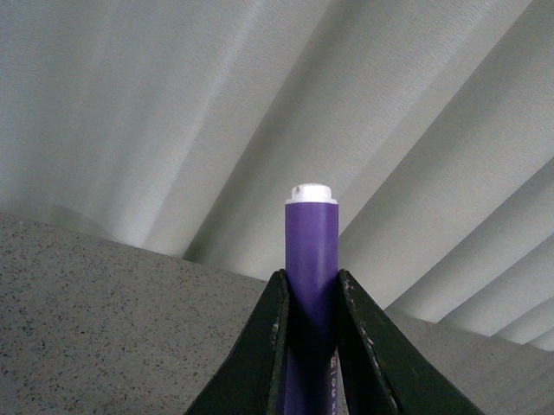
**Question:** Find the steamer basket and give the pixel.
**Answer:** not in view

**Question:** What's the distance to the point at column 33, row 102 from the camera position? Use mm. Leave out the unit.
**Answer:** 263

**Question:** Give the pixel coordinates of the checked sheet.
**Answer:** not in view

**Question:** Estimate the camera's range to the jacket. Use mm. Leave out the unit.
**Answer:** no jacket visible

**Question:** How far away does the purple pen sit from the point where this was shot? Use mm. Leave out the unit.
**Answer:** 89

